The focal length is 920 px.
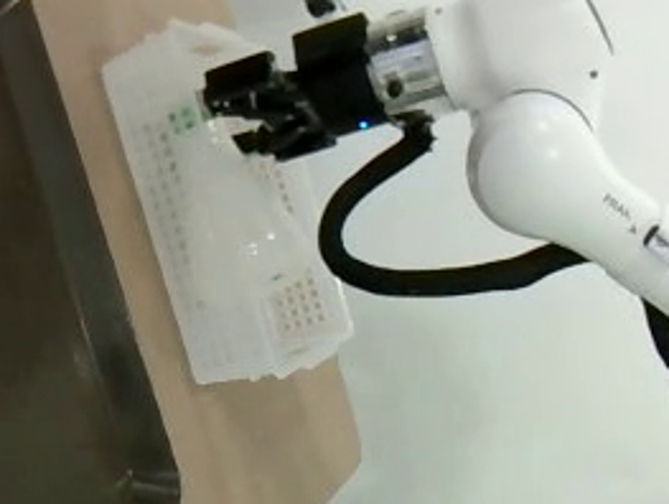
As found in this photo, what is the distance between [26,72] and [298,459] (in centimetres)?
45.5

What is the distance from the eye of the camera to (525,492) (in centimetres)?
175.7

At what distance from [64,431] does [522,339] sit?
4.090ft

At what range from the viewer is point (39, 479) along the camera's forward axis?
1.653 feet

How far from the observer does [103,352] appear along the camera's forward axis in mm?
596

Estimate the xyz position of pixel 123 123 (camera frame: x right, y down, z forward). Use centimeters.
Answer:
(-16.3, -10.4, 71.0)

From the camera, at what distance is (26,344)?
20.64 inches

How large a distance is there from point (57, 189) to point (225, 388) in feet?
0.816

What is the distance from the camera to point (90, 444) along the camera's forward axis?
1.835 ft

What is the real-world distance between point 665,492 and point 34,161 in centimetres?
148.8

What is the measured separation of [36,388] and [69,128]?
176mm

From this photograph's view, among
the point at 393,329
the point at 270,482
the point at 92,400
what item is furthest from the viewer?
the point at 393,329

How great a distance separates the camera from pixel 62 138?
58.6 centimetres

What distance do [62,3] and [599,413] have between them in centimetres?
132.1

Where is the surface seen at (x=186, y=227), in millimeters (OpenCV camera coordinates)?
(-114, -20, 713)

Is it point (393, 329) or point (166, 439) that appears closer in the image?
point (166, 439)

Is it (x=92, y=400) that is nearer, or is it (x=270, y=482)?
(x=92, y=400)

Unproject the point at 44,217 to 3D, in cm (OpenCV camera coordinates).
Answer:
(-18.7, -2.5, 58.0)

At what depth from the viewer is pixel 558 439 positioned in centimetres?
171.2

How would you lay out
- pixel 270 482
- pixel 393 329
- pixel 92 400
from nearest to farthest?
pixel 92 400, pixel 270 482, pixel 393 329

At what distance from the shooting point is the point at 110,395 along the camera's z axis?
59.4cm

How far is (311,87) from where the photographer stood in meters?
0.708
